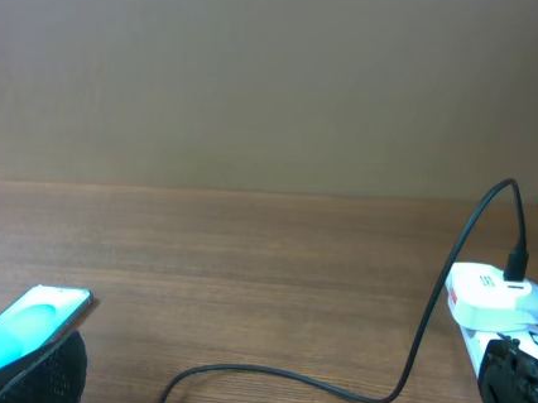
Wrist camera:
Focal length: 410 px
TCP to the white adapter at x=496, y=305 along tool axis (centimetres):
19.0
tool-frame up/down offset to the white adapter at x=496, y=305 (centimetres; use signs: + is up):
-13.3
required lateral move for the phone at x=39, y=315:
left
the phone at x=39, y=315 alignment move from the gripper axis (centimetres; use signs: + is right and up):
-22.6, -17.4
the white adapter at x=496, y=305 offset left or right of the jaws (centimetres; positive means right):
16.7
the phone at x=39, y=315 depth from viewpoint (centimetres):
37.4
